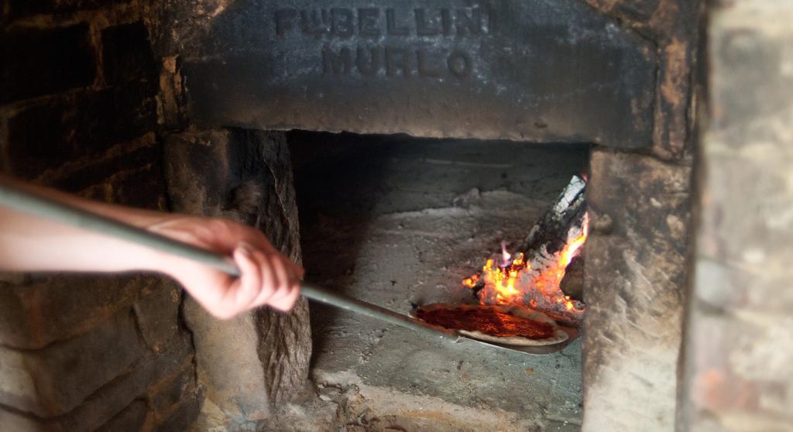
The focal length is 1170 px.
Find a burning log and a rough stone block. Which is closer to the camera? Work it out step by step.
Burning log: pixel (540, 262), depth ~ 188.1 cm
Rough stone block: pixel (259, 334), depth ~ 161.4 cm
Depths: 161.4 < 188.1
Closer: rough stone block
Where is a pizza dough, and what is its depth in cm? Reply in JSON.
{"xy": [494, 325], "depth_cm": 174.3}
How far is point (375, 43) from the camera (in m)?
1.400
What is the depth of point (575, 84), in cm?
134.0
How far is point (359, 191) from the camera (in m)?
2.351
